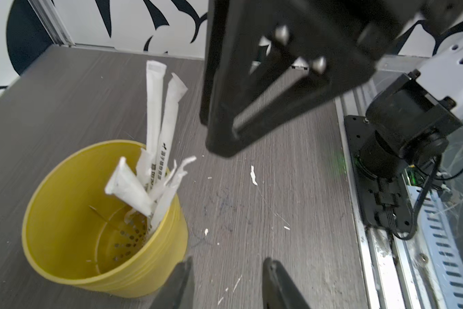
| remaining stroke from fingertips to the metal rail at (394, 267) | 0.14 m |
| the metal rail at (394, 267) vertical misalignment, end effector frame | down by 0.18 m |
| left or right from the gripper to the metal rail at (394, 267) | right |
